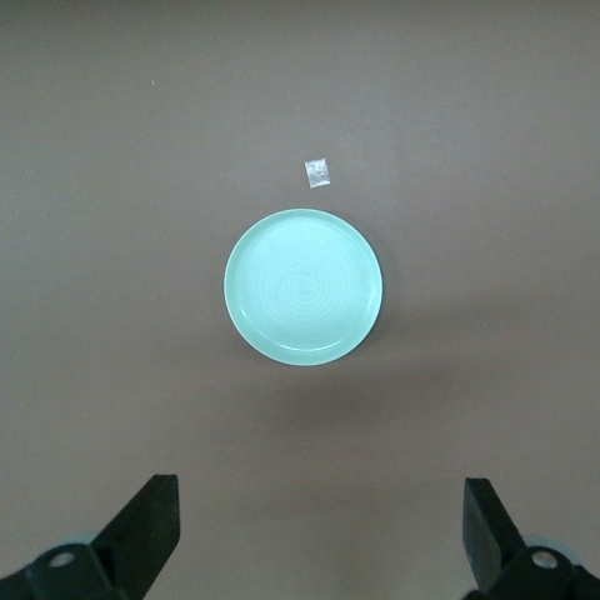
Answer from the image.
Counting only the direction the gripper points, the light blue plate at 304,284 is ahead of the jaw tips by 17 inches.
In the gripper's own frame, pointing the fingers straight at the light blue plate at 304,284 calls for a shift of 2 inches to the left and 2 inches up.
